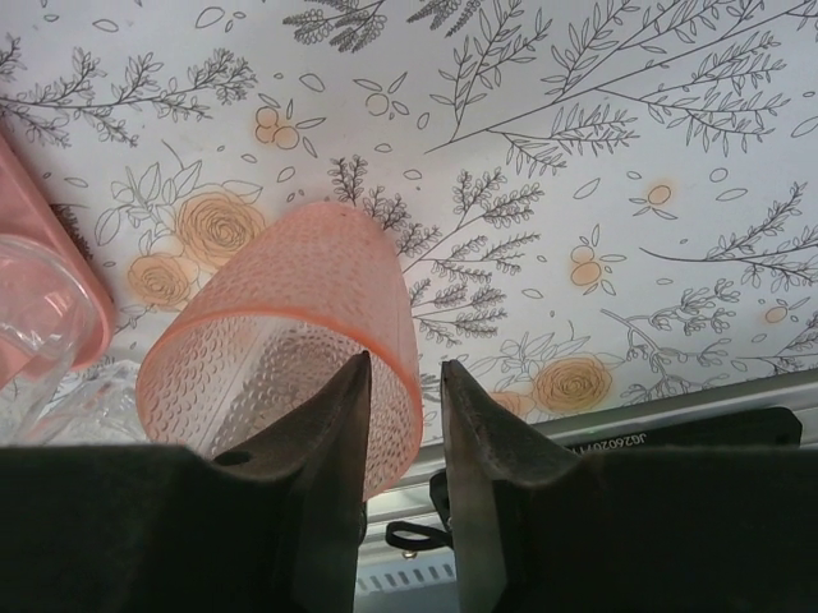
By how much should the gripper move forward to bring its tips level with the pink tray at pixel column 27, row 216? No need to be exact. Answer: ~8 cm.
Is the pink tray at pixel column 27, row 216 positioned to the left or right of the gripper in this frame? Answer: Left.
